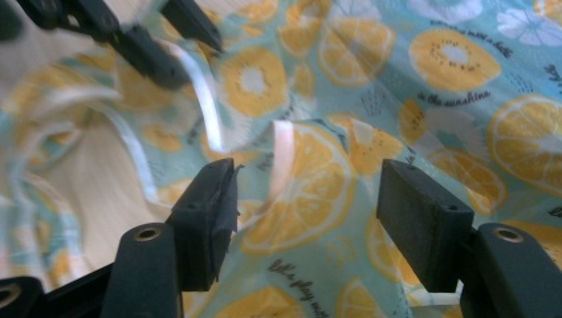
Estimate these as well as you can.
Not the pixel distance, the real one: how far is pixel x=393, y=171 from pixel x=414, y=121 in centimeters? -> Roughly 12.3 centimetres in a straight line.
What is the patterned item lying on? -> The patterned item is lying on a light wood-coloured surface.
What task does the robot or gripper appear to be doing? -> Handling a piece of fabric
How far off is pixel x=23, y=221 from the cloth at pixel x=308, y=192 in centimeters? -> It's about 17.9 centimetres.
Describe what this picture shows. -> Black gripper jaws are open over a crumpled light blue fabric item printed with orange slices, flowers and writing, with another dark gripper at the upper left.
